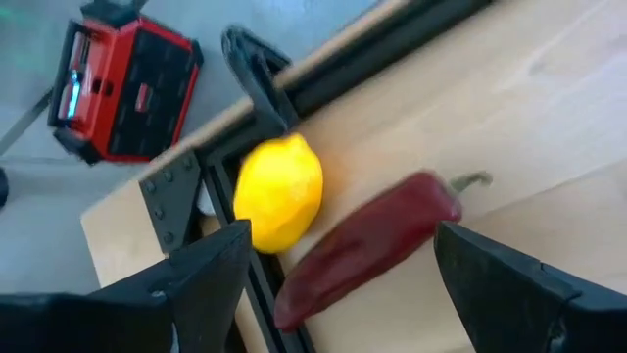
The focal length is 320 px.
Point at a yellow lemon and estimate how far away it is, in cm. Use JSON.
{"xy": [279, 193], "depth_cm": 16.5}
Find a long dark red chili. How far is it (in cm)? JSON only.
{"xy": [367, 245], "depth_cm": 15.8}
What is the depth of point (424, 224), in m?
0.148
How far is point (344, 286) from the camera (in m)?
0.168
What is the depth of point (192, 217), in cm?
21.8
